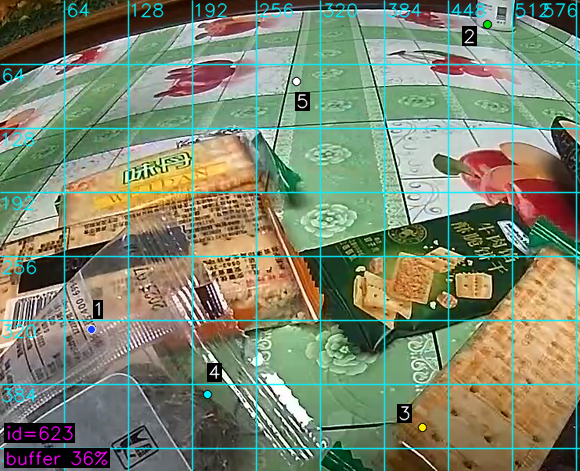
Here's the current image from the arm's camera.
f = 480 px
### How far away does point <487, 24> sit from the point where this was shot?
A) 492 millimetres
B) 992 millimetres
A)

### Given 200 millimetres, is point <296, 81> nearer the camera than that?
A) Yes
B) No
B)

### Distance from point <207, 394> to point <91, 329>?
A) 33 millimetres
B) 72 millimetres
A)

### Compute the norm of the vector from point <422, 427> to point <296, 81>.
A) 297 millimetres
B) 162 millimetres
A)

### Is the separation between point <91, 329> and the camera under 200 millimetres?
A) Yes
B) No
A)

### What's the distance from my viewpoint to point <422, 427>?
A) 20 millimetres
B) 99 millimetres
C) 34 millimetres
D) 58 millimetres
B)

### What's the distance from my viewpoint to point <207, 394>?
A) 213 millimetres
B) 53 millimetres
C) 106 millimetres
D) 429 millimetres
C)

